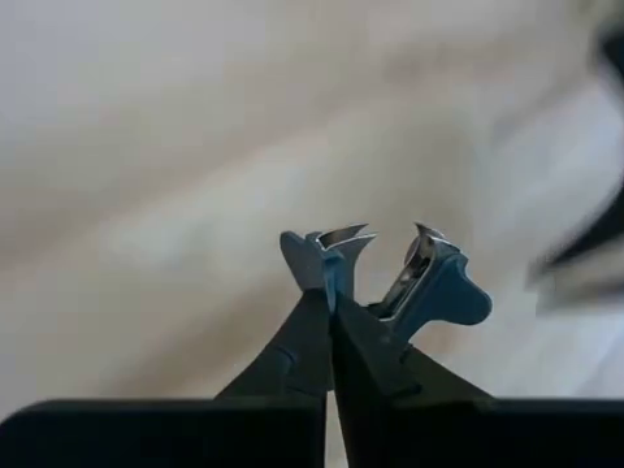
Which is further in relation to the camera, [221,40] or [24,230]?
[221,40]

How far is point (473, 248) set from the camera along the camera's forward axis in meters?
0.230

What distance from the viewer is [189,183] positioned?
0.155 m

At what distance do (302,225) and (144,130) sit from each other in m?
0.072

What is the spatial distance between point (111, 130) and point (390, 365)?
124 mm

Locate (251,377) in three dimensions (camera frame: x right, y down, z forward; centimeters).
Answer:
(-0.9, 2.2, 6.4)

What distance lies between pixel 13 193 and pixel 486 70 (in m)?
0.231

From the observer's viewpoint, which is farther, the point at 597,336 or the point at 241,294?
the point at 597,336

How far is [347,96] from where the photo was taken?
0.623 ft

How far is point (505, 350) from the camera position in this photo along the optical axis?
24.3 cm

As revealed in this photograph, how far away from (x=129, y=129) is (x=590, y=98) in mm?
289

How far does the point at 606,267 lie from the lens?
11.04 inches

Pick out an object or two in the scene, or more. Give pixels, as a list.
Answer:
- staple remover (424,281)

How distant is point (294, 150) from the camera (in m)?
0.177

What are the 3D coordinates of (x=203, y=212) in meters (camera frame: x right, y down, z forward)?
(-0.041, -0.008, 0.158)

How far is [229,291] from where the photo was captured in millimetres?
163

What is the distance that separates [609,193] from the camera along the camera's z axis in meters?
0.295

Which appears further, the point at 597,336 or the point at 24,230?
the point at 597,336
